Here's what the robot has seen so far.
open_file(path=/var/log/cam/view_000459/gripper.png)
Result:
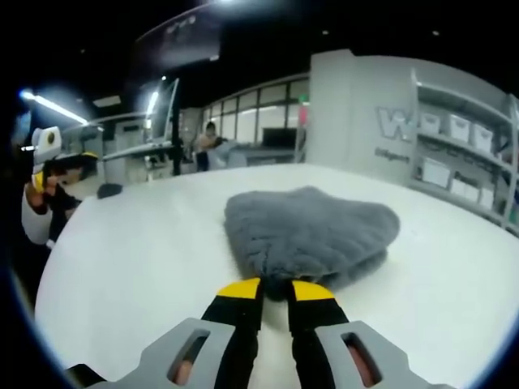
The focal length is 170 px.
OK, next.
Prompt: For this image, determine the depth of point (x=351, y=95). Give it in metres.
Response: 2.05

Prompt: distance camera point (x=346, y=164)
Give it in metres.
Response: 2.42

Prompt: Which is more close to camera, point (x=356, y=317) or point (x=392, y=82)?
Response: point (x=356, y=317)

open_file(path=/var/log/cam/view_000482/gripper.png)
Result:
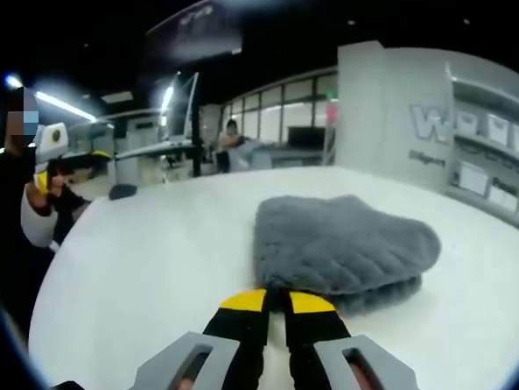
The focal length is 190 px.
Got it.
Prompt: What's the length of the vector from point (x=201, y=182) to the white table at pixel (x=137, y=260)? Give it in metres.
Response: 0.40

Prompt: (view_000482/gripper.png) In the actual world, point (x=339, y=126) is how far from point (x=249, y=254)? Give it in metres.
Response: 2.76

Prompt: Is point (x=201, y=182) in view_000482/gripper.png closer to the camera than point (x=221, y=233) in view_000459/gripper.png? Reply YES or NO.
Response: NO

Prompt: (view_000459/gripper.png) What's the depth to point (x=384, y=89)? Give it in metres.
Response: 1.70

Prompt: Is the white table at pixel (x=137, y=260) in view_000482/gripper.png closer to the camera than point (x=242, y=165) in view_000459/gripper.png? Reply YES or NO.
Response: YES

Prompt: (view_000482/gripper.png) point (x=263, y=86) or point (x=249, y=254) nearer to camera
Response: point (x=249, y=254)

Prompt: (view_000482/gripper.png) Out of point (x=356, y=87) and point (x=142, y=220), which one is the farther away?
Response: point (x=356, y=87)

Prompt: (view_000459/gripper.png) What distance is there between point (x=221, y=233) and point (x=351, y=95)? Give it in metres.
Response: 2.80

